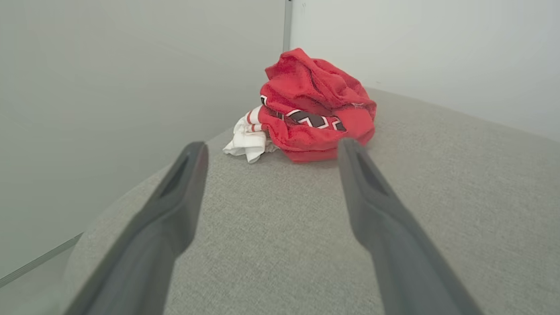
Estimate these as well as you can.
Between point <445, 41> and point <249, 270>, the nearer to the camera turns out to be point <249, 270>.
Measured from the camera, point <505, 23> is 577 millimeters away.
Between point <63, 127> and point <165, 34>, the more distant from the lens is point <165, 34>.
